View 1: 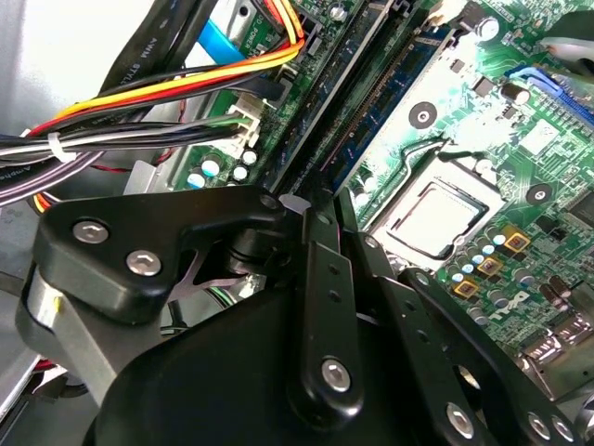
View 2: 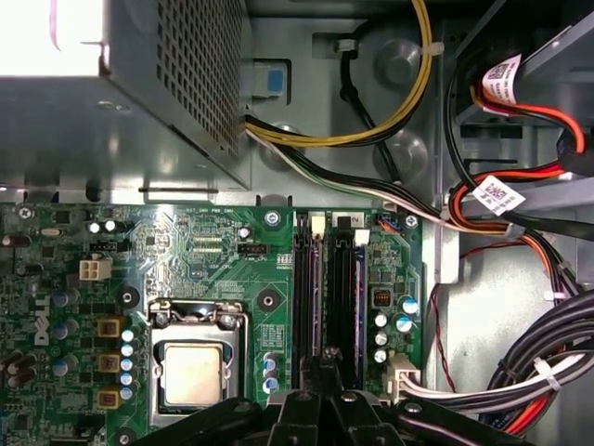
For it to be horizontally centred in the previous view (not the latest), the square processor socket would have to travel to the left.
